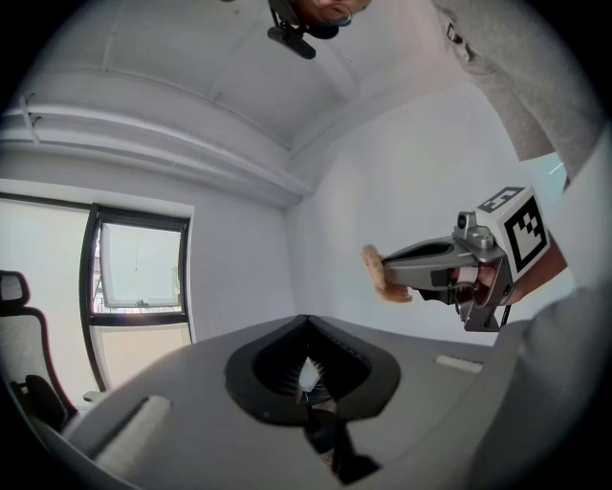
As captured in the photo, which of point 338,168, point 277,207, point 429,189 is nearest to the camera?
point 429,189

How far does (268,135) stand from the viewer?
1809mm

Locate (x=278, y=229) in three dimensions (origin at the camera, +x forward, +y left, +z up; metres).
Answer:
(1.712, 0.329, 0.190)

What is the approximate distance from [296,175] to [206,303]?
172.6cm

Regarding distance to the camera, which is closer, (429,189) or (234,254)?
(429,189)

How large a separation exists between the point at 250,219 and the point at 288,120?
1628 millimetres

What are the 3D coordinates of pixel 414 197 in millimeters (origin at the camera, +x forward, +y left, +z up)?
(885, -793, 347)

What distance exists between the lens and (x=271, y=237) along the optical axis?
159.6 cm

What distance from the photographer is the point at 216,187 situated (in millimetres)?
1172

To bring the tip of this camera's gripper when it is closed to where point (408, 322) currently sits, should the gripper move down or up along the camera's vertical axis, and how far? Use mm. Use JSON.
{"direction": "down", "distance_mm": 488}

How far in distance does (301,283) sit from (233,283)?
0.686 meters

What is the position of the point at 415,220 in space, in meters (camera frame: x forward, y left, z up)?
(0.875, -0.775, 0.173)

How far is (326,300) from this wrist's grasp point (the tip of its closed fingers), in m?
1.283

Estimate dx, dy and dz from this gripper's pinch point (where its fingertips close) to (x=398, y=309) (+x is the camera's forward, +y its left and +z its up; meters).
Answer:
(0.774, -0.653, -0.411)

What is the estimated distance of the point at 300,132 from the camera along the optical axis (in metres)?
1.886

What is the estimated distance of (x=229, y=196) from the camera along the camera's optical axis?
4.278ft

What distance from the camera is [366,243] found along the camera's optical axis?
3.629 ft

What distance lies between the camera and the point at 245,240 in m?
1.341

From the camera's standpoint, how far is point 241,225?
1.342 metres

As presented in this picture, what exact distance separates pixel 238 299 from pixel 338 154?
1.730m

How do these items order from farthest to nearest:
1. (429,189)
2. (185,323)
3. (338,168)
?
1. (338,168)
2. (185,323)
3. (429,189)

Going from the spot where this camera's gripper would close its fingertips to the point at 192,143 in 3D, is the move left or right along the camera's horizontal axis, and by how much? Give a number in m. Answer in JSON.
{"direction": "left", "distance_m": 0.732}

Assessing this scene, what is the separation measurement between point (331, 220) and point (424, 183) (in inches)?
33.06

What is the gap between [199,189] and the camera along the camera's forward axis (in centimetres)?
106.9

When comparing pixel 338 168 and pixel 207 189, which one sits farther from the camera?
pixel 338 168

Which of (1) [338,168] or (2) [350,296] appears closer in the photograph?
(2) [350,296]

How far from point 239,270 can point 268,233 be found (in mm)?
530
